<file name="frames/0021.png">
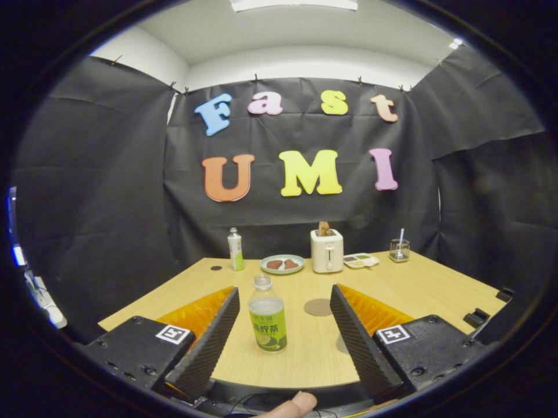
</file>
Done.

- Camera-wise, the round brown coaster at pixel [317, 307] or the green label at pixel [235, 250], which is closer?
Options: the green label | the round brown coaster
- the round brown coaster
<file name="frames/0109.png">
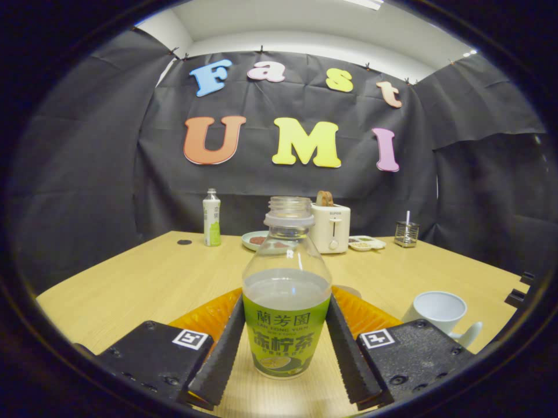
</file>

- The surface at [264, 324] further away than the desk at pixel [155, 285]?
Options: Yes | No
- No
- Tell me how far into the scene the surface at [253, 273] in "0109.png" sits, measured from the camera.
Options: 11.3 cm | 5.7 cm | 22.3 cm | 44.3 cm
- 11.3 cm
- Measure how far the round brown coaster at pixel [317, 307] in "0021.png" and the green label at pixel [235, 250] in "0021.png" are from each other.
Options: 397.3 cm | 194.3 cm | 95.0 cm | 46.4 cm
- 46.4 cm
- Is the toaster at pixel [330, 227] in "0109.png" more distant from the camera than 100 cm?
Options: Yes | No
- No
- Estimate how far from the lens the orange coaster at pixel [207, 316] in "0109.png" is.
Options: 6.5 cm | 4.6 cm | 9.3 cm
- 9.3 cm
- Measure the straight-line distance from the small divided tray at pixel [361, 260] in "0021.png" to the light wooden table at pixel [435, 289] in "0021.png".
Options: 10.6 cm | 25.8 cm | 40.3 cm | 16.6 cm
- 40.3 cm
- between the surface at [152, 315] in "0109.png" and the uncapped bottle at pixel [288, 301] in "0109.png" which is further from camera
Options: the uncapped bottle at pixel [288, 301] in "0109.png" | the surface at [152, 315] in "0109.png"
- the surface at [152, 315] in "0109.png"
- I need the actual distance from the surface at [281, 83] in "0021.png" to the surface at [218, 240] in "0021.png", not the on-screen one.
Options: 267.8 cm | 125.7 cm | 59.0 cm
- 125.7 cm
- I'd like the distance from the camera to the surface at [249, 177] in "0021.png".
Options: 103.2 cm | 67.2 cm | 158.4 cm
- 103.2 cm
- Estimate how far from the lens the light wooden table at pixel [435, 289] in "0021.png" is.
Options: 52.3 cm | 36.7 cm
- 36.7 cm
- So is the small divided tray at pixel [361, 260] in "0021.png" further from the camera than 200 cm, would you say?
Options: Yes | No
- No
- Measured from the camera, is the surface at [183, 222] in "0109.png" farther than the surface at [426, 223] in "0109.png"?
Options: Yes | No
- No
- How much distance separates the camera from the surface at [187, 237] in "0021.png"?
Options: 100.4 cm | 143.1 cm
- 100.4 cm
